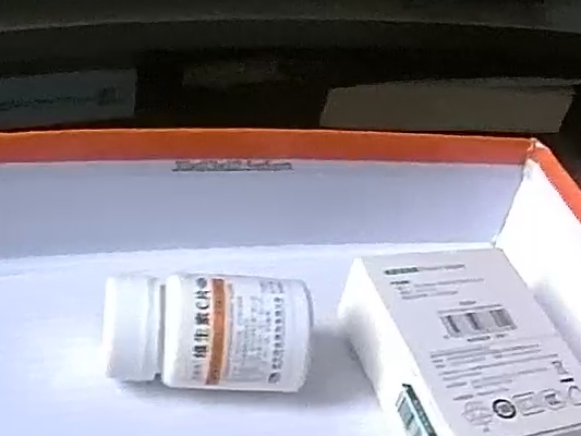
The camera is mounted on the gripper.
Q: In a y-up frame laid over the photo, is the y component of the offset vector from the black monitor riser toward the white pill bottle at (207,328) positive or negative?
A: Negative
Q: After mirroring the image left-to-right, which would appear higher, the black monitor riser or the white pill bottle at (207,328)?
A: The black monitor riser
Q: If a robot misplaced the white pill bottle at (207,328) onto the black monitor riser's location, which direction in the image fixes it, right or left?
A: Right
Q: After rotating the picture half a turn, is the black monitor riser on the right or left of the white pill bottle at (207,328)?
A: Right
